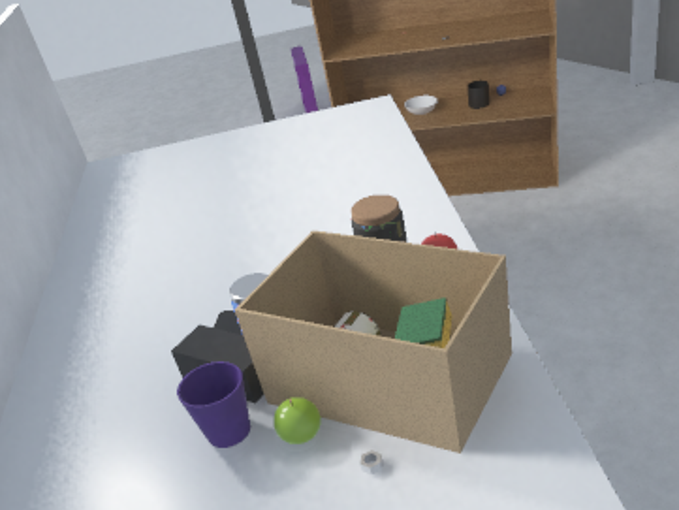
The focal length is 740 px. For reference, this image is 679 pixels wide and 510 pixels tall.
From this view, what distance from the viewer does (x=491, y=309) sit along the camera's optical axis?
93.6 centimetres

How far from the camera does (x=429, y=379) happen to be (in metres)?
0.856

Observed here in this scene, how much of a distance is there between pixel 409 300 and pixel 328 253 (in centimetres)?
14.0

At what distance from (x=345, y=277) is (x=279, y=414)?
25.6cm

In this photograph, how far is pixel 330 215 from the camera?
149.2 cm

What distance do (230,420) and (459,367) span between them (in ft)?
1.041

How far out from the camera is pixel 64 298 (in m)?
1.416

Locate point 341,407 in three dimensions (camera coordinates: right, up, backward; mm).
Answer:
(2, -204, -975)

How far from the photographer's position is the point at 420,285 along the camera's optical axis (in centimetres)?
105.3

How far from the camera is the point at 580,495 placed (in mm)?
816

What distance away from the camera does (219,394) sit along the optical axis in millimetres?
1030

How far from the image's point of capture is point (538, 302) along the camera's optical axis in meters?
2.269

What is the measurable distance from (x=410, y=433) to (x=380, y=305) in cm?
24.1

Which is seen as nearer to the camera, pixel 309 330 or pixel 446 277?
pixel 309 330

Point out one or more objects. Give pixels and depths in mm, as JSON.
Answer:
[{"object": "cup", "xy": [224, 414], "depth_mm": 958}, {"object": "sponge", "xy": [426, 322], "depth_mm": 955}]

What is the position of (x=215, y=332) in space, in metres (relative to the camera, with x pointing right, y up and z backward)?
(-0.187, -0.117, -1.121)
